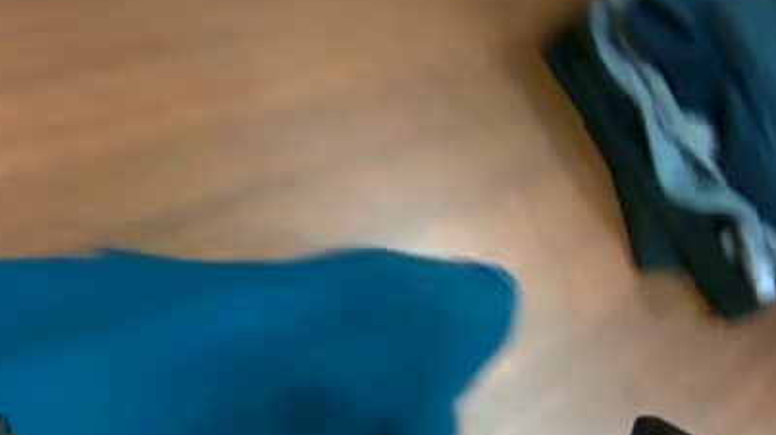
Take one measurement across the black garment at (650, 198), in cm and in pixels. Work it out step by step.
Real size ≈ 25.0 cm
Endpoints: (546, 49), (735, 319)
Size in the image = √((735 - 546)² + (319 - 49)²) = 330 px
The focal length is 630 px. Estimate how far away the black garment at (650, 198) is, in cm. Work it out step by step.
Depth = focal length · real size / size in the image = 630 · 25.0 / 330 = 47.7 cm
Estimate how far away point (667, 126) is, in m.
0.446
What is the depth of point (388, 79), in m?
0.402
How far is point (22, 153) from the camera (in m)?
0.289
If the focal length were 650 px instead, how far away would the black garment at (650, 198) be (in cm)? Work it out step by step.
Depth = focal length · real size / size in the image = 650 · 25.0 / 330 = 49.2 cm
